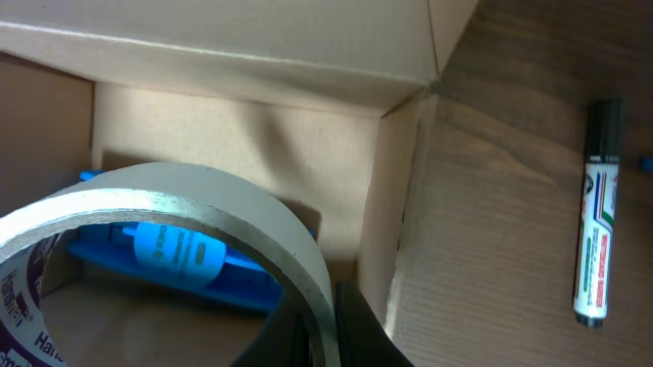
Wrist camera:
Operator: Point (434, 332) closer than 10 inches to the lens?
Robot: yes
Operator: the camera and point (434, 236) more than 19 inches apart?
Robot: no
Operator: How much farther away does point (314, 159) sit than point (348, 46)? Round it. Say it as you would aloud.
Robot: four inches
